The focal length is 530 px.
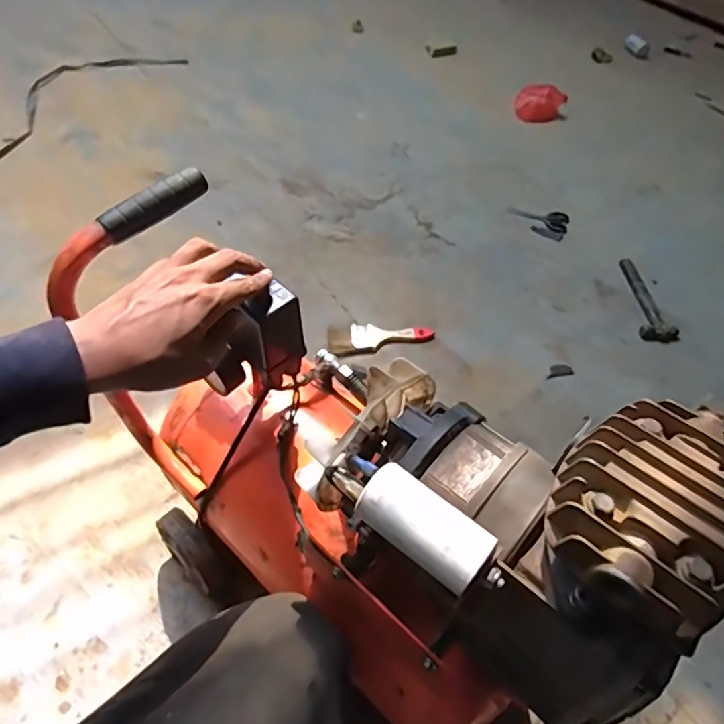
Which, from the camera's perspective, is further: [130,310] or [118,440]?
[118,440]

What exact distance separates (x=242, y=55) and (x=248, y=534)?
5.869 feet

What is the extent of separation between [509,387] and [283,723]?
67.3 centimetres

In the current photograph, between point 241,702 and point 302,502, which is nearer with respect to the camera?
point 241,702

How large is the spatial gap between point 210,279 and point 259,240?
2.892 ft

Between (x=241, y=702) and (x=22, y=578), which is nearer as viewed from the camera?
(x=241, y=702)

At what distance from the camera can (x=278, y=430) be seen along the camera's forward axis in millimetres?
574

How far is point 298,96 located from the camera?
1.69 metres

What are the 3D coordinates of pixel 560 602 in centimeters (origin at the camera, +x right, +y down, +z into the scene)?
(12.0, 14.6, 32.4)

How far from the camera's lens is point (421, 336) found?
105.1cm

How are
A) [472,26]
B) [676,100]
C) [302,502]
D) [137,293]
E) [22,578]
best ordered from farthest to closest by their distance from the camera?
[472,26], [676,100], [22,578], [302,502], [137,293]

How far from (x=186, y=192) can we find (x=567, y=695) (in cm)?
45.3

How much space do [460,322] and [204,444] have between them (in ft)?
2.21

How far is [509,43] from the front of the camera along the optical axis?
213.4 cm

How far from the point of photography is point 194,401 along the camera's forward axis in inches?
24.11

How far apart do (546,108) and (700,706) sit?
65.42 inches

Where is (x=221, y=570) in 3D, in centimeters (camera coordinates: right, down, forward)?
(-18.0, 26.8, 68.4)

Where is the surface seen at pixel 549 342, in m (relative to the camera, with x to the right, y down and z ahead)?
(0.383, -0.039, 1.088)

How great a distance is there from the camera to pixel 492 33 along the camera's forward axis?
2194mm

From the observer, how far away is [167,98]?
1.61m

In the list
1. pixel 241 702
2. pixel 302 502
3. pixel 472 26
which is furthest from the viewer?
pixel 472 26

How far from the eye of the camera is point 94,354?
0.33 metres

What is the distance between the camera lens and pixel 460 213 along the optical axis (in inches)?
53.58
